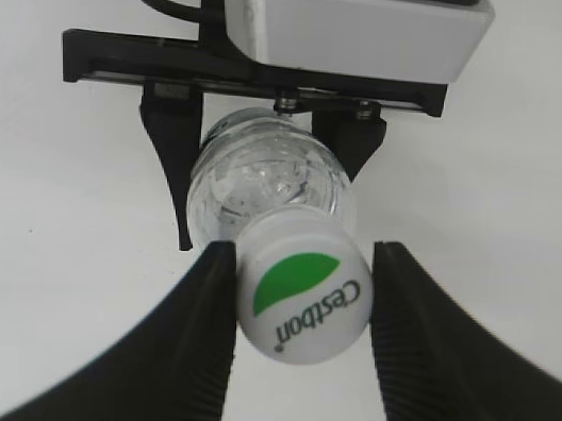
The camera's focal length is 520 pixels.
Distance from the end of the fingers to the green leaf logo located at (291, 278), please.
approximately 0.5 inches
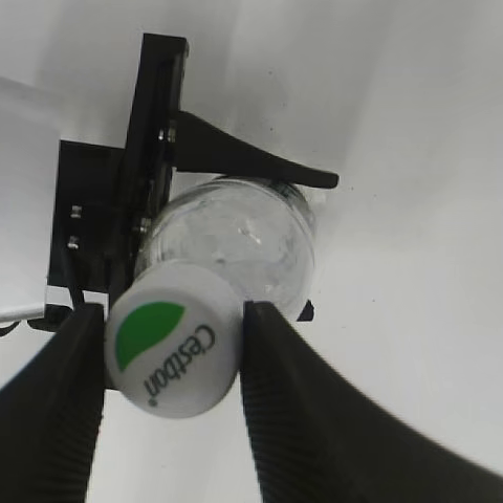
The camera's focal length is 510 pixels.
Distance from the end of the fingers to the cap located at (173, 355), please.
approximately 0.3 inches
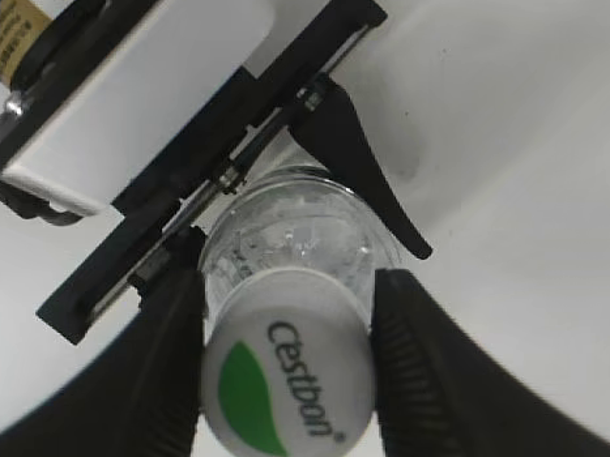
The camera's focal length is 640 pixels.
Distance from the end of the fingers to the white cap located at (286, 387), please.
approximately 0.7 inches
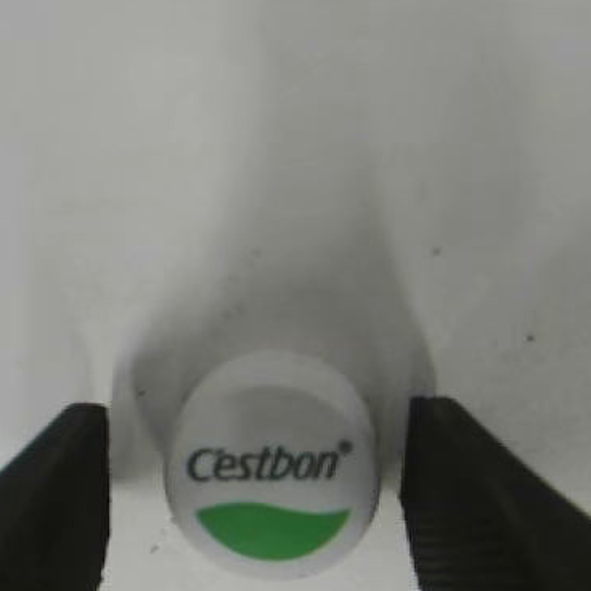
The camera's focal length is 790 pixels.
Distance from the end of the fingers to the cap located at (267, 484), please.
approximately 0.8 inches
